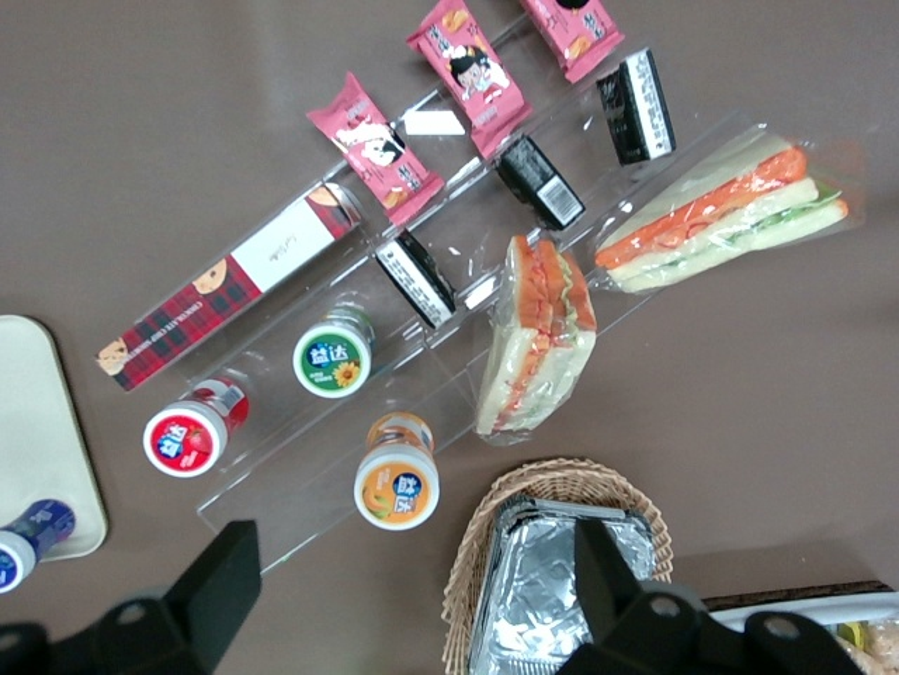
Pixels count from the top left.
Operator: Suppose the small dark packet seen at (526,169) leans over sideways onto the sandwich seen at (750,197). Which side of the small dark packet seen at (526,169) should be propped, left or right, camera's view?
Robot: right
Operator: Shifting the small dark packet seen at (526,169) which way, right or left in the camera view, would widen the horizontal gap between it and the sandwich?
Robot: left
